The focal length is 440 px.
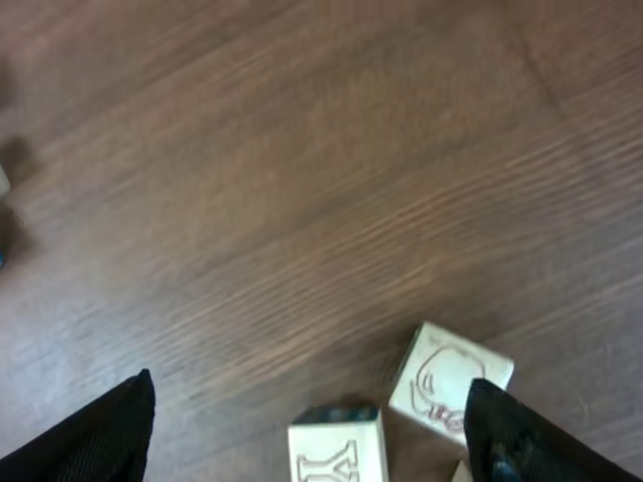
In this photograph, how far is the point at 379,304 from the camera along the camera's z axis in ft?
0.572

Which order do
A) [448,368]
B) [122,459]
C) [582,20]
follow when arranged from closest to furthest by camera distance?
[122,459], [448,368], [582,20]

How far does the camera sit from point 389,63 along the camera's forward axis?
0.193 metres

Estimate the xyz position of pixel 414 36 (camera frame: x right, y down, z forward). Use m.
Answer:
(0.041, -0.091, 0.194)

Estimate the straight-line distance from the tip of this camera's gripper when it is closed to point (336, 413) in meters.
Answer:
0.073

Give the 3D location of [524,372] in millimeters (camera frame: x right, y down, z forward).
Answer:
(75, 49, 162)

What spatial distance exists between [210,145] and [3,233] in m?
0.115

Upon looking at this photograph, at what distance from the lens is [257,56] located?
8.08 inches

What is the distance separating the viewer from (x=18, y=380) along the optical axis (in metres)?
0.194

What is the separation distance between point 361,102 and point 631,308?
13.2 centimetres

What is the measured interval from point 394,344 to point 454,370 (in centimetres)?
3.6

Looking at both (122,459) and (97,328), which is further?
(97,328)

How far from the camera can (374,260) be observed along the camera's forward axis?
0.178 m

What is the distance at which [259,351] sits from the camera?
0.588 feet

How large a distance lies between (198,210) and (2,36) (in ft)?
0.538

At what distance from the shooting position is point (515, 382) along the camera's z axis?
0.530 ft

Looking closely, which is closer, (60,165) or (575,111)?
(575,111)

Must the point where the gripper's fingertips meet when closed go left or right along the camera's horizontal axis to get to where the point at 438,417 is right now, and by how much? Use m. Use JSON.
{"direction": "right", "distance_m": 0.039}

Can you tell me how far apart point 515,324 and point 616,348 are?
35mm

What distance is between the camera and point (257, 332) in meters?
0.181

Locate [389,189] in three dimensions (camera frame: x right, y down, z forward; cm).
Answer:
(2.8, -2.2, 18.2)

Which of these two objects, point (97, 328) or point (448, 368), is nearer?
point (448, 368)

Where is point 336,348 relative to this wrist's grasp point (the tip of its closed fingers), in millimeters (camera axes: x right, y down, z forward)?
(9, 8, 79)

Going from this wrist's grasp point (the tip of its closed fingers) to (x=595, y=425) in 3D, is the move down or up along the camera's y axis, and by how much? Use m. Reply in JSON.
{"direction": "down", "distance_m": 0.031}

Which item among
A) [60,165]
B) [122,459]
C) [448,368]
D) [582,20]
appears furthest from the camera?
[60,165]

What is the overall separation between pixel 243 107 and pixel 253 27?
0.042 meters

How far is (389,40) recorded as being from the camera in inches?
7.69
